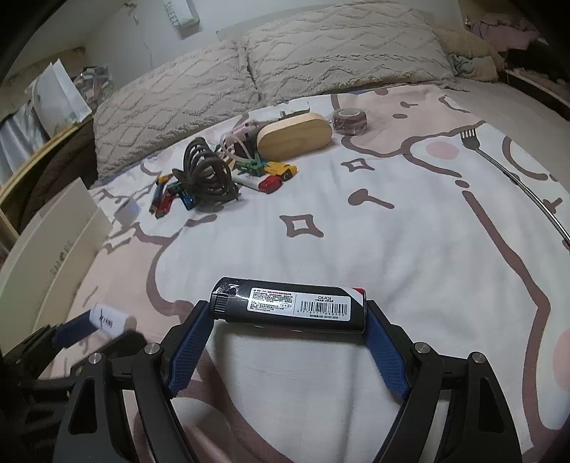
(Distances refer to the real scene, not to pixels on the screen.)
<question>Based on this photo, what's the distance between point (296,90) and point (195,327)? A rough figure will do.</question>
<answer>61 cm</answer>
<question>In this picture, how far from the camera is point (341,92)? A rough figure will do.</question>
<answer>47 cm</answer>
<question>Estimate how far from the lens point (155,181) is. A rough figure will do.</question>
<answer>35 cm</answer>
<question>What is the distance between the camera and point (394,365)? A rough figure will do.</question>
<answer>7 cm</answer>
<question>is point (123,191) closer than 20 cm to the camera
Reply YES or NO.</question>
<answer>NO</answer>
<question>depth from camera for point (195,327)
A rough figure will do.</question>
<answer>9 cm</answer>
